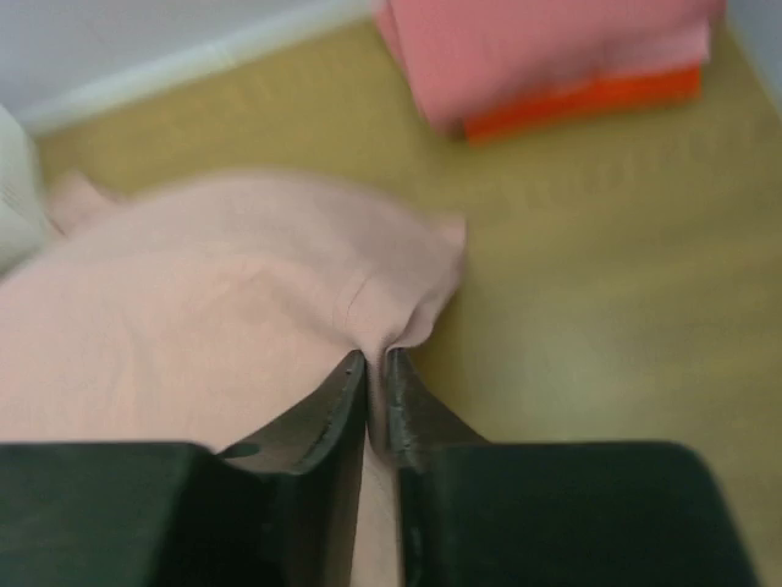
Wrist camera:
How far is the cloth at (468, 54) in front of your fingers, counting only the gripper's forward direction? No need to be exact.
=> 36 centimetres
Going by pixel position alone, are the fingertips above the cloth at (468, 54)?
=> no
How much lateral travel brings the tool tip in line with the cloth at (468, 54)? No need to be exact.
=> 7 centimetres to the right
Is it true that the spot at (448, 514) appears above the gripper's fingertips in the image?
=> no
